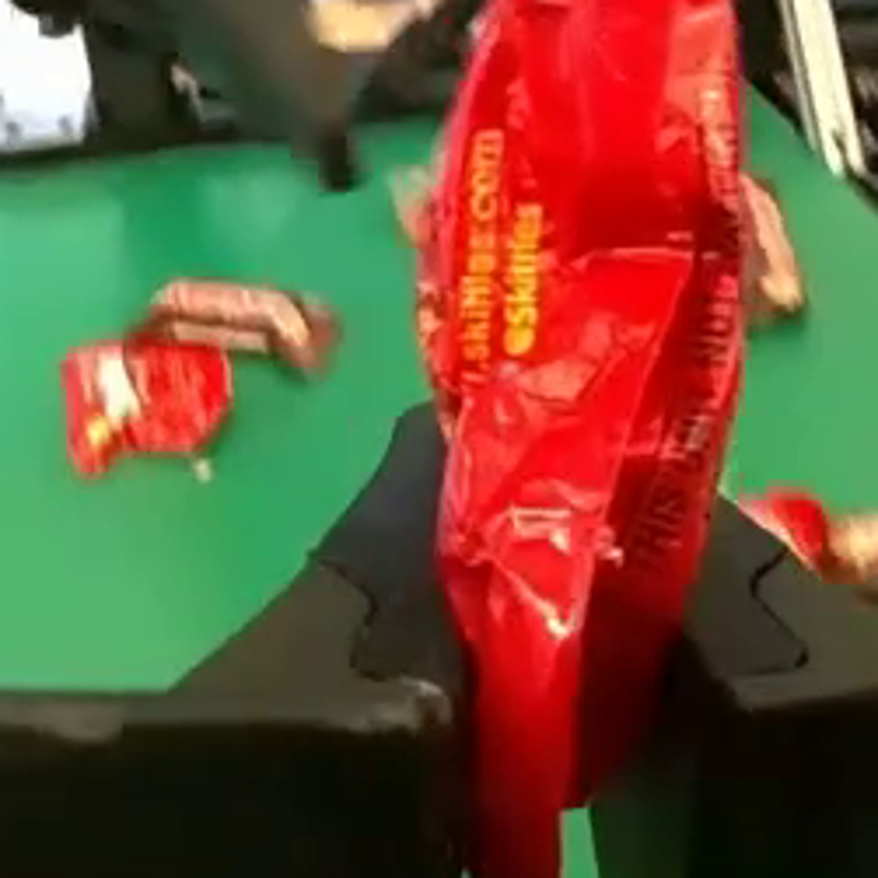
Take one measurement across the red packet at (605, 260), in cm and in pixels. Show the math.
Physical size: about 2.1 cm
Edges: (425, 250), (743, 268)
Size in pixels = sqrt((743 - 425)^2 + (268 - 250)^2) = 319 px
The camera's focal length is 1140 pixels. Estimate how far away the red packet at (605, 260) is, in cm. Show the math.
Depth = focal length * physical size / size in pixels = 1140 * 2.1 / 319 = 7.5 cm
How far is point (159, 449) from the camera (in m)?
0.45
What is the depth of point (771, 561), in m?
0.07
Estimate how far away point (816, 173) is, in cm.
59.5
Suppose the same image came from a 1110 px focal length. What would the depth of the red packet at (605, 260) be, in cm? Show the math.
Depth = focal length * physical size / size in pixels = 1110 * 2.1 / 319 = 7.3 cm
